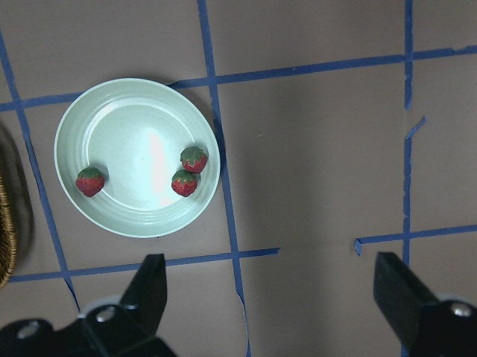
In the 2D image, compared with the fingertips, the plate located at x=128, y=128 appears higher.
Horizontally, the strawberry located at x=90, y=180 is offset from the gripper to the left.
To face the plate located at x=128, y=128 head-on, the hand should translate 160 millimeters left and 42 millimeters up.
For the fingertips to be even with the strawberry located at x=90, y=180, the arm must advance 259 millimeters.
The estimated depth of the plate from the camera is 427 millimeters.
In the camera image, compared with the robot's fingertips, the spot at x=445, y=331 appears lower.
